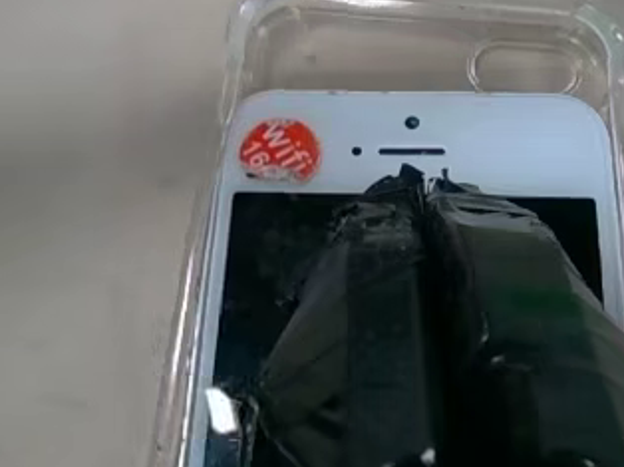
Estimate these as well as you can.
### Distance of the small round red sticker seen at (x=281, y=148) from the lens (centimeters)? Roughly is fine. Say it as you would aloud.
Eleven centimetres

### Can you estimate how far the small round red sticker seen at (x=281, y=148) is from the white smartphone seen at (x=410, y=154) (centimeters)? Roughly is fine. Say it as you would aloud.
Two centimetres

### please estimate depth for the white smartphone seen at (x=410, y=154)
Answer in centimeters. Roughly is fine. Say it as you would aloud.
Eleven centimetres

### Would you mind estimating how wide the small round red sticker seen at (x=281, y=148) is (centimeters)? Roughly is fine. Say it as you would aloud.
One centimetre

